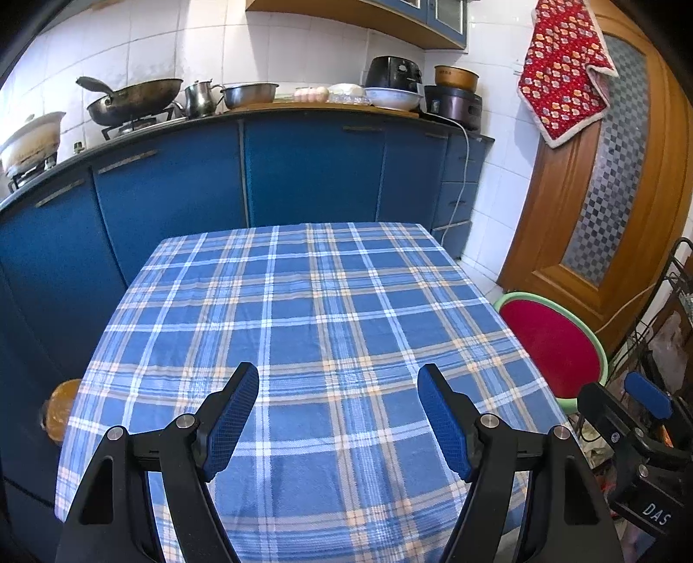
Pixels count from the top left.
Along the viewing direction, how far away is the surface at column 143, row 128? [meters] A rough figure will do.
0.46 m
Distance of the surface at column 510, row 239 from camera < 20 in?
no
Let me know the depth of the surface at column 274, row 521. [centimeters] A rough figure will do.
14 cm
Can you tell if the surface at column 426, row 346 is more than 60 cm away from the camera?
no
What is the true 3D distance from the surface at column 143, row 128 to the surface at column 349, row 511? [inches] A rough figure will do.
34 in
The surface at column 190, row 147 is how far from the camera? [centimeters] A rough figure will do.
47 cm
